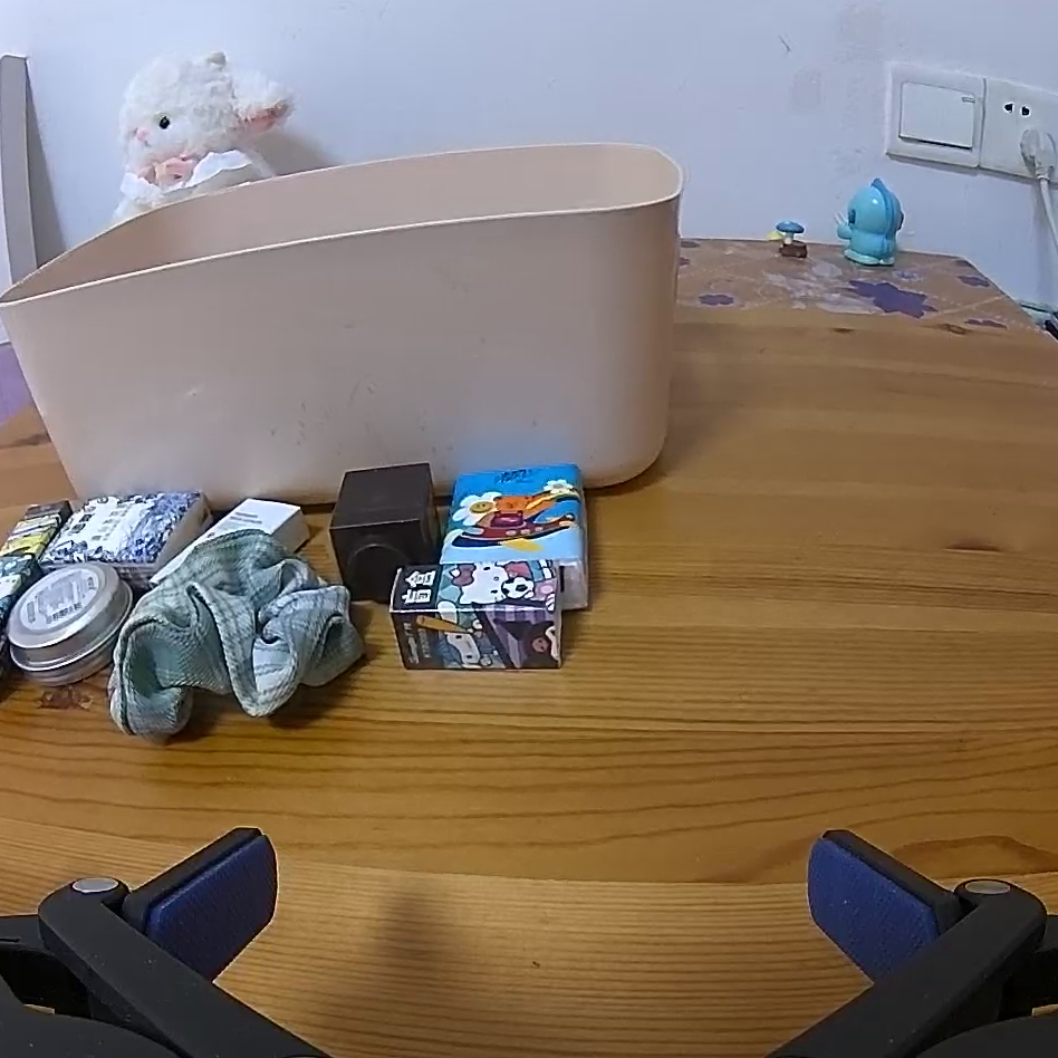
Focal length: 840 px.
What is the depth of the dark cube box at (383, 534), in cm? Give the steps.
Actual size: about 3.7 cm
Opposite edges: (331, 541), (439, 528)
Size in pixels = sqrt((439 - 331)^2 + (541 - 528)^2) = 109 px
Distance from the camera = focal length * actual size / size in pixels = 840 * 3.7 / 109 = 28.5 cm
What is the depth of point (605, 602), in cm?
28.2
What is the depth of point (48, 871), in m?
0.207
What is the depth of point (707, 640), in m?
0.263
